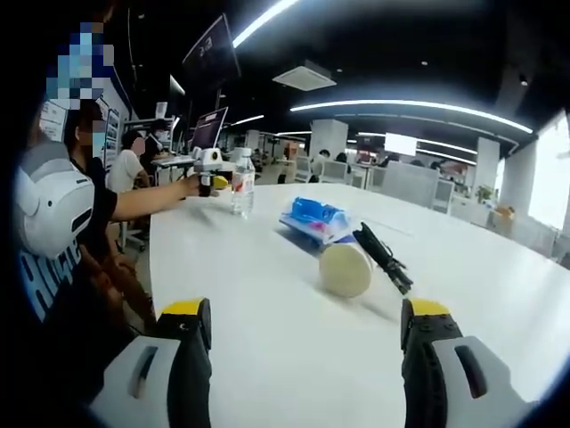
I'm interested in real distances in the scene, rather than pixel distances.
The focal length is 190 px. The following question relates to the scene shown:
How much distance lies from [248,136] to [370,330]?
554.3 cm

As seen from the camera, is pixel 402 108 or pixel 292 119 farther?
pixel 292 119

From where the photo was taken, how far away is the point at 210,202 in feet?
1.90

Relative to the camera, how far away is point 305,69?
99.85 inches

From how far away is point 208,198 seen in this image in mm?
636

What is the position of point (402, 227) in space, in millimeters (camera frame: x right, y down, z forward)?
(311, 35, 538)

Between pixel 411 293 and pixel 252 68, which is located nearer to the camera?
pixel 411 293

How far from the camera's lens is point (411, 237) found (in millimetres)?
466

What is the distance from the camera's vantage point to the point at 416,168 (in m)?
1.27

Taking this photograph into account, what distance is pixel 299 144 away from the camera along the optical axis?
521.7 cm

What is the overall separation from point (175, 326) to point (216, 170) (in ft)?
1.67

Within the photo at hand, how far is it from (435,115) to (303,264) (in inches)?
208.62

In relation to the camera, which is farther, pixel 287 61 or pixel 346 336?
pixel 287 61

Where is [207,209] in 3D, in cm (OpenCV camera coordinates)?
(-28.4, -2.0, 51.2)

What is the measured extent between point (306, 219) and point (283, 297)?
0.561 feet

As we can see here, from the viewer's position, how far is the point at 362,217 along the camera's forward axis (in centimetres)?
60.3

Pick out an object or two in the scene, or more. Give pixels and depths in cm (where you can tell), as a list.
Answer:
- black cable (383,257)
- cream roll (346,269): 22.6 cm
- blue pack (313,219): 35.8 cm

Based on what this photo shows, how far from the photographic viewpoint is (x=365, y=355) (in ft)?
0.48
